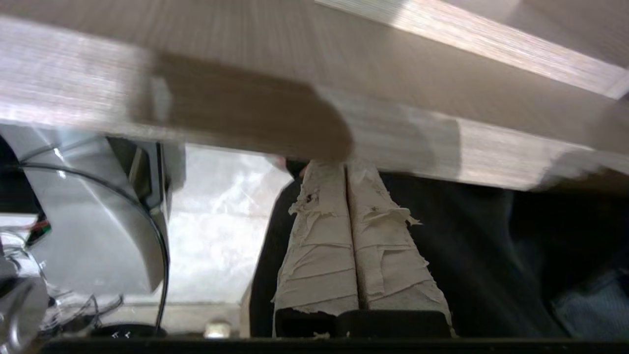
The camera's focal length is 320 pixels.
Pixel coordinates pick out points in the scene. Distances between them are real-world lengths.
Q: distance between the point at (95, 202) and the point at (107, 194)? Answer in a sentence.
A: distance from the point at (95, 202) to the point at (107, 194) is roughly 1.7 cm
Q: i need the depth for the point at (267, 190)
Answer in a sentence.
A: From the viewpoint of this photo, the point at (267, 190) is 80.2 cm away.
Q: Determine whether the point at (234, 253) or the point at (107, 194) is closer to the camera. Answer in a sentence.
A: Comparing how far the point at (234, 253) and the point at (107, 194) are from the camera, the nearer is the point at (107, 194).
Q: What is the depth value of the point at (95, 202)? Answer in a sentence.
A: Relative to the camera, the point at (95, 202) sits at a depth of 39.2 cm.
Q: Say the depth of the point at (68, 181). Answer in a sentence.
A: Relative to the camera, the point at (68, 181) sits at a depth of 36.8 cm.
